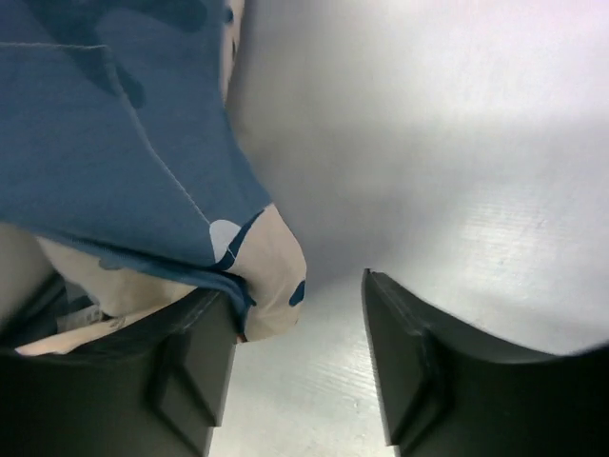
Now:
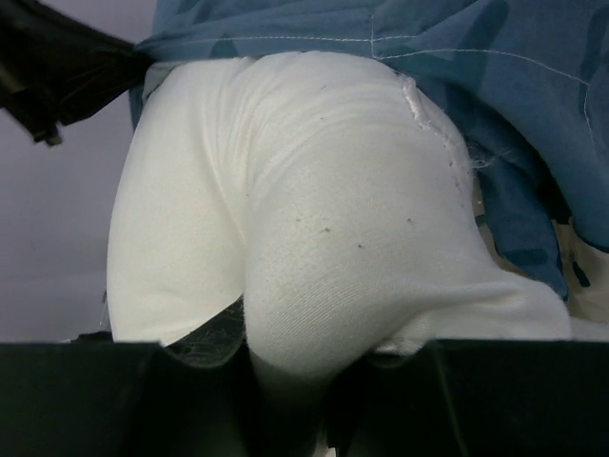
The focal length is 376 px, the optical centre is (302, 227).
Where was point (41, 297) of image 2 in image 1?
out of view
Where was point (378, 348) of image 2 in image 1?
on the gripper
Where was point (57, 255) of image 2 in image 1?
out of view
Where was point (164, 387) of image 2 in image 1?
on the gripper
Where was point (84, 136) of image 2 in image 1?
out of view
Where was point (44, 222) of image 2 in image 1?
out of view
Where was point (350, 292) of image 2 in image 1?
moved
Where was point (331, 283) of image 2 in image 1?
moved
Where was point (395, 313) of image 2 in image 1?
moved
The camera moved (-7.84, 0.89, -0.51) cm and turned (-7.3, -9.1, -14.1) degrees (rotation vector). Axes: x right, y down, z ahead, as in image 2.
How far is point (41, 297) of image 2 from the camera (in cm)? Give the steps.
Same point in image 1: out of view, so can't triangulate
Estimated depth ≈ 73.2 cm
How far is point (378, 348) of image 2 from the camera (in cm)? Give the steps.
Same point in image 1: it moves with the camera, so can't triangulate
Estimated depth ≈ 7.4 cm
